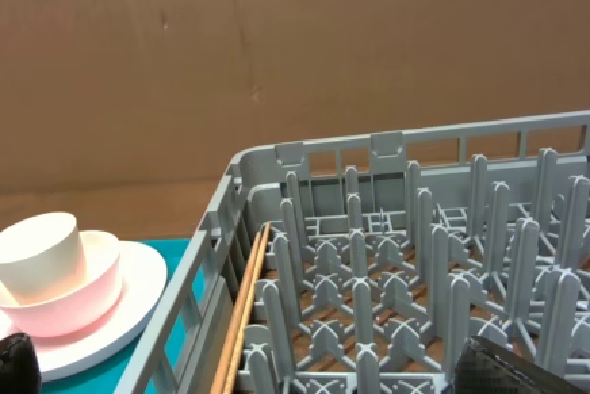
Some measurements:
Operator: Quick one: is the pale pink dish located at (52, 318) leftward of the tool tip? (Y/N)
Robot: Y.
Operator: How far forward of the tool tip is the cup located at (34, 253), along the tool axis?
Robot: 22.9 cm.
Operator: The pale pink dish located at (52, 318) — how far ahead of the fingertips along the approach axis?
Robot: 22.0 cm.
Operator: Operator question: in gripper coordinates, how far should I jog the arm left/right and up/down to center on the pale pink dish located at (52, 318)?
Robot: Left by 16.5 cm, down by 17.5 cm.
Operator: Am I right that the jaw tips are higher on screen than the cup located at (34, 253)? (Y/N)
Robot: N.
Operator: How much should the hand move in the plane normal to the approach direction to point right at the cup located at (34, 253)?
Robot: Left by 17.2 cm, down by 11.7 cm.
